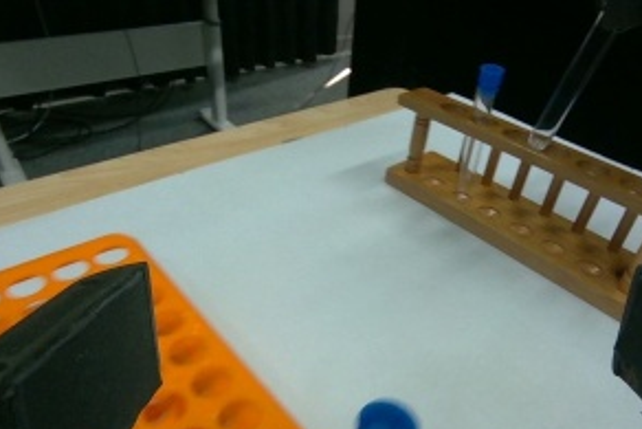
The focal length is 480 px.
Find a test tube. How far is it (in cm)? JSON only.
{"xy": [491, 75], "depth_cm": 34.1}
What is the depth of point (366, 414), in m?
0.125
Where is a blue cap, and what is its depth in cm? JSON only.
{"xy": [388, 427], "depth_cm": 12.2}
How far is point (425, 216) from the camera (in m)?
0.418
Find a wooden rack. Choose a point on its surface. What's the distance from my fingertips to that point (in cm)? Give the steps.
Where the fingertips would meet: at (384, 292), depth ≈ 11.2 cm
Wooden rack: at (585, 260), depth ≈ 36.0 cm
Forward = object depth - fingertip depth = 36.0 - 11.2 = 24.8 cm
Right of the fingertips ≈ 17.7 cm
Down from the fingertips ≈ -0.9 cm
Distance = √(forward² + right² + down²) = √(24.8² + 17.7² + (-0.9)²) = 30.5 cm
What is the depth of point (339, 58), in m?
2.671
